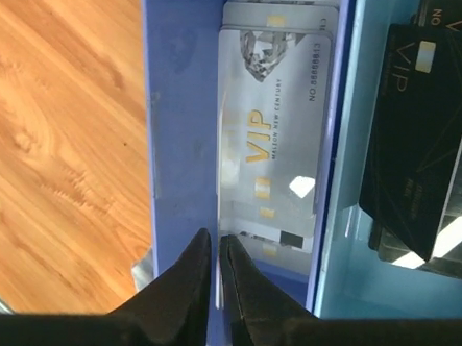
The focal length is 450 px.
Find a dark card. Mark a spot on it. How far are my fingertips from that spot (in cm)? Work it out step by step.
Where the fingertips would meet: pixel (215, 245), depth ≈ 14.9 cm
Dark card: pixel (432, 67), depth ≈ 16.7 cm
Forward = object depth − fingertip depth = 16.7 − 14.9 = 1.8 cm
Right of the fingertips ≈ 8.1 cm
Down from the fingertips ≈ -6.4 cm
Distance = √(forward² + right² + down²) = √(1.8² + 8.1² + (-6.4)²) = 10.5 cm
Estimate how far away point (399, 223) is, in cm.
19.1
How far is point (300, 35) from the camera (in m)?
0.195
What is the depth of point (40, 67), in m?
0.288
